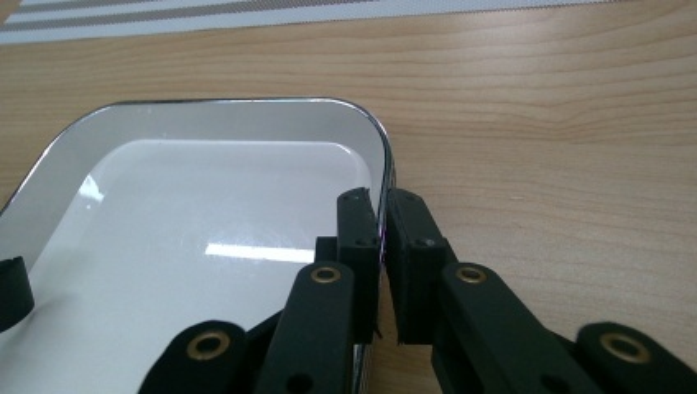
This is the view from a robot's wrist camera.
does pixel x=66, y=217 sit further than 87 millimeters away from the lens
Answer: yes
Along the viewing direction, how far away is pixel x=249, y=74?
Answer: 198 millimeters
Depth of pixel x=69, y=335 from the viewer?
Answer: 118 millimeters
